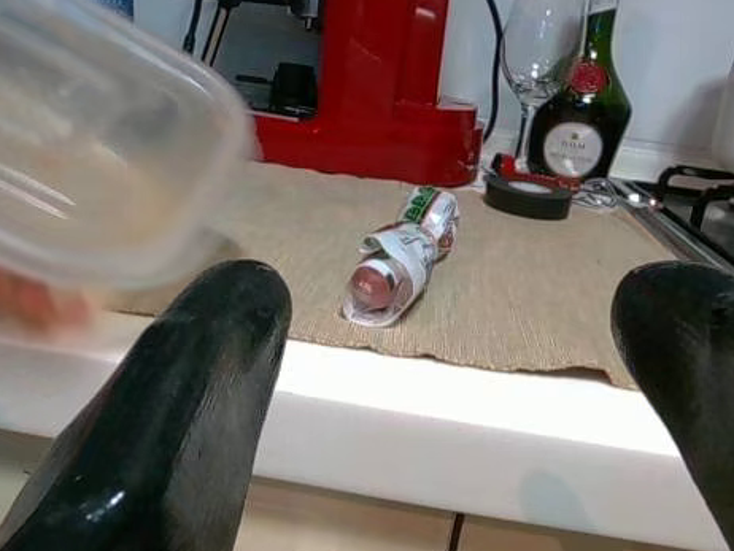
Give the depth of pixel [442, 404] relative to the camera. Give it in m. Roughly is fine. 0.22 meters
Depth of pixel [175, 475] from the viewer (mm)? 61 millimeters
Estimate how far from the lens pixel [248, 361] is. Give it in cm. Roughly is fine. 8 centimeters
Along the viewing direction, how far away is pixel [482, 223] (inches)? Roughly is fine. 18 inches
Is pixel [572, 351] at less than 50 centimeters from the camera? yes
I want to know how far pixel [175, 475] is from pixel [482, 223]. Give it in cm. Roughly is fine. 41 centimeters
